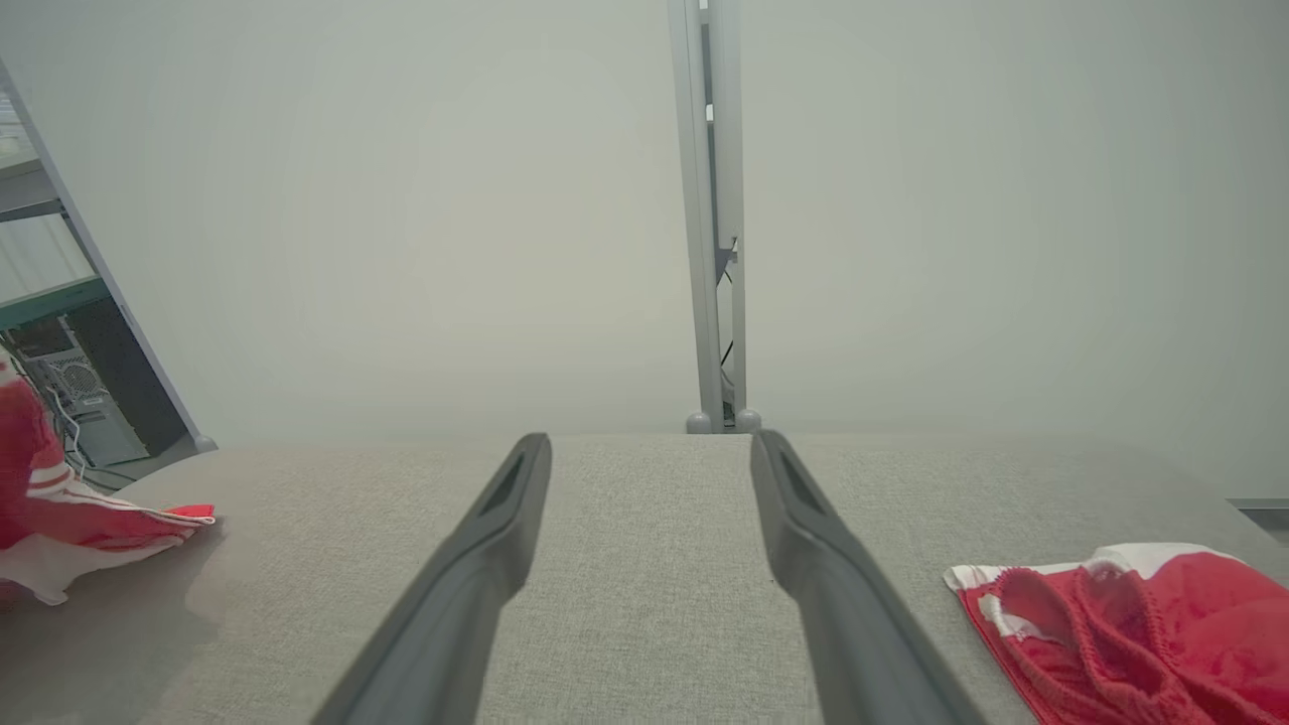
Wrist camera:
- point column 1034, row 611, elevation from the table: 0.021 meters
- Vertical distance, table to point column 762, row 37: 0.363 meters
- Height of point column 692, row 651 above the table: 0.000 meters
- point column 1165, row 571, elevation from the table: 0.023 meters
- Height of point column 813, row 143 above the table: 0.250 meters
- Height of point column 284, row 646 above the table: 0.000 meters
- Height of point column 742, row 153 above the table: 0.248 meters
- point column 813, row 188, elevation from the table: 0.199 meters
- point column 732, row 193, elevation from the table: 0.203 meters
